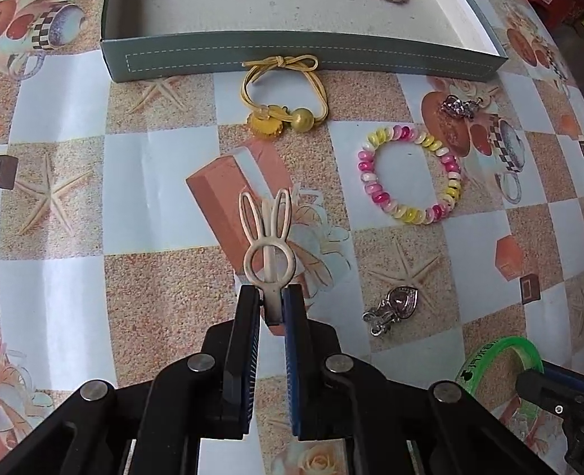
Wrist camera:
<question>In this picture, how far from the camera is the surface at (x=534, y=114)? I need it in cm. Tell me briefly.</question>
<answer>The surface at (x=534, y=114) is at a depth of 25.4 centimetres.</answer>
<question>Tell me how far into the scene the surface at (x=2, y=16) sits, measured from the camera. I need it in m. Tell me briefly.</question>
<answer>Looking through the camera, the surface at (x=2, y=16) is about 0.147 metres away.</answer>
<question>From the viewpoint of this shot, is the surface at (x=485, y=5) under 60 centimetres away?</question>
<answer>Yes.</answer>
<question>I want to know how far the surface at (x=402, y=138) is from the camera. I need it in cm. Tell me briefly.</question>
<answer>Looking through the camera, the surface at (x=402, y=138) is about 19.8 centimetres away.</answer>
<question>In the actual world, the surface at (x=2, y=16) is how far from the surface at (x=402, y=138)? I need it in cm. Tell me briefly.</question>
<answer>The real-world distance between the surface at (x=2, y=16) and the surface at (x=402, y=138) is approximately 30.1 centimetres.</answer>
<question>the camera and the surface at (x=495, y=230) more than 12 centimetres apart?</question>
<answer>Yes.</answer>
